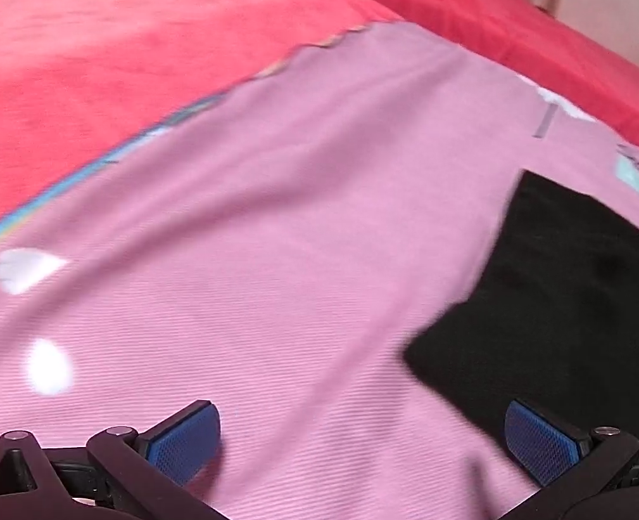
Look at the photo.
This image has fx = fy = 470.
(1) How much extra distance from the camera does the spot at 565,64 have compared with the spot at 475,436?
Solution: 25.8 in
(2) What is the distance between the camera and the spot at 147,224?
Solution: 8.8 in
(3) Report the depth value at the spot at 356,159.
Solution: 12.7 in
